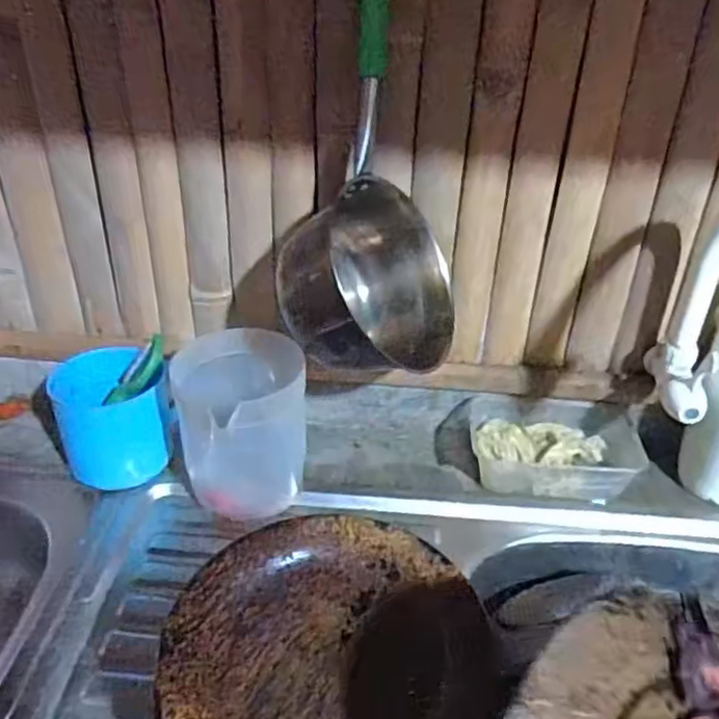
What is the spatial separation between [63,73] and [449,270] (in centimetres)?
40.6

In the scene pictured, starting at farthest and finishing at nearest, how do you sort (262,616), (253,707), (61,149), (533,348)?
(533,348)
(61,149)
(262,616)
(253,707)

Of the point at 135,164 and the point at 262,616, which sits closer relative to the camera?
the point at 262,616

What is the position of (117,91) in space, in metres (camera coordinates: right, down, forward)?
(-0.223, -0.247, 0.631)

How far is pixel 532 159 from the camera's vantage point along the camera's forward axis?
2.108 feet

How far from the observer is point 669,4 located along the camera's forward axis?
57.1 cm

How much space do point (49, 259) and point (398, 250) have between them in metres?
0.374

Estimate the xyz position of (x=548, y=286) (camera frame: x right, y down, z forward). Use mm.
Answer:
(196, -76, 708)

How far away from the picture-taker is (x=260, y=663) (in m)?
0.409

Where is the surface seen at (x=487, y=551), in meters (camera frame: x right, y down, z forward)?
(0.126, 0.188, 0.671)

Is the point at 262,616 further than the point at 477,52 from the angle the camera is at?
No

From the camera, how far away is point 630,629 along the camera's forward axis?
0.328 metres

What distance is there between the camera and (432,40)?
588 mm

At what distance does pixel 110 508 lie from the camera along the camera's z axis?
0.692 meters

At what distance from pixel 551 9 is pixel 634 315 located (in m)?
0.308

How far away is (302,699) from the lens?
0.393 m

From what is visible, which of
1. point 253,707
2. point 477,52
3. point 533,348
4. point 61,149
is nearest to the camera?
point 253,707

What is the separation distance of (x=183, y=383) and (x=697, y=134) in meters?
0.521

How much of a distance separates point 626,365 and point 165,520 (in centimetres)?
50.8

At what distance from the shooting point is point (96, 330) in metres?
0.766

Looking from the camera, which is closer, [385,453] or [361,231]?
[361,231]

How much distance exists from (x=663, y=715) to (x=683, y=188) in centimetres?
49.0

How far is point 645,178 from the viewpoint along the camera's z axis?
25.25 inches
